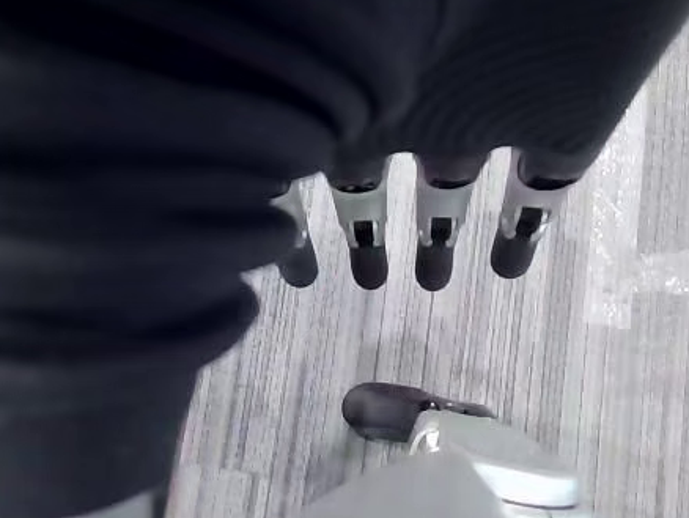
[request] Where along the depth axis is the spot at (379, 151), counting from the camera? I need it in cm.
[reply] roughly 9.7 cm
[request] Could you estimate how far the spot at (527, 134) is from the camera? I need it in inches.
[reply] roughly 3.8 in
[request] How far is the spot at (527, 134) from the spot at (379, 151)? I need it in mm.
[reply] roughly 28 mm
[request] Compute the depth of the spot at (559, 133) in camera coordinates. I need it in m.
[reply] roughly 0.099 m
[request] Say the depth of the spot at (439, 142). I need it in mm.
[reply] roughly 92 mm
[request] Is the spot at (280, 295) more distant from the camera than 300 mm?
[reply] yes
